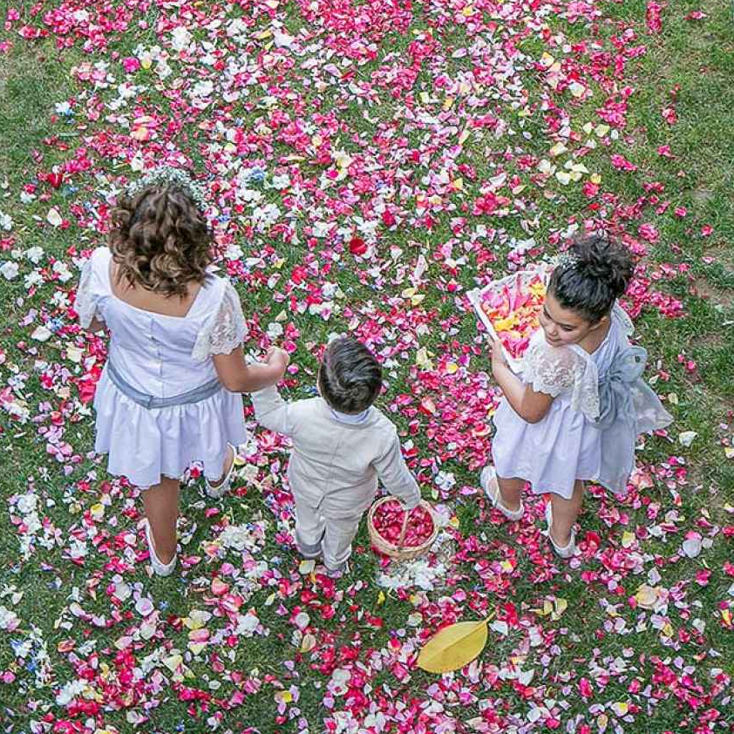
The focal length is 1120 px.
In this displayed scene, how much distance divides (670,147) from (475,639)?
10.1 feet

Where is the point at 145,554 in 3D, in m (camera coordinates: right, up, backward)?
(-0.97, -0.82, -4.89)

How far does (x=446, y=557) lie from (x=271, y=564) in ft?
2.54

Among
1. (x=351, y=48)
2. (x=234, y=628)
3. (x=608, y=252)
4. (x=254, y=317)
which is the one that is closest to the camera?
(x=608, y=252)

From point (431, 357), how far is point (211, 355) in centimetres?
176

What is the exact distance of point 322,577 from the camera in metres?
4.88

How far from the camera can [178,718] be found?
4.51 metres

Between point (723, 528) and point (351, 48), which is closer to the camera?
point (723, 528)

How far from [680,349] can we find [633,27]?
7.60ft

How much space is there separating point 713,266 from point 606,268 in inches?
85.3

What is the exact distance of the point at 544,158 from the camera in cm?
621

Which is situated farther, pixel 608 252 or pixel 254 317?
pixel 254 317

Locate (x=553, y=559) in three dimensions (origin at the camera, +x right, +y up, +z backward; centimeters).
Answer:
(83, -85, -497)

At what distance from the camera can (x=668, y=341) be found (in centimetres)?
557

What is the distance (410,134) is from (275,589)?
274 centimetres

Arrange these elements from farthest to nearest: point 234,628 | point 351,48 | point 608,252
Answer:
point 351,48, point 234,628, point 608,252

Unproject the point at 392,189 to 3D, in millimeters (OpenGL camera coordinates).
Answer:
(137, 948, -6004)

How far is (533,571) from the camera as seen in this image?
4.93 metres

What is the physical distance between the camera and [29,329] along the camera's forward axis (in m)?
5.50

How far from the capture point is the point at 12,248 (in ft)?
18.9

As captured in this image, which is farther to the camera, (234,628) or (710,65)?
(710,65)

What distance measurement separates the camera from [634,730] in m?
4.55

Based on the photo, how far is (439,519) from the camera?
505 centimetres
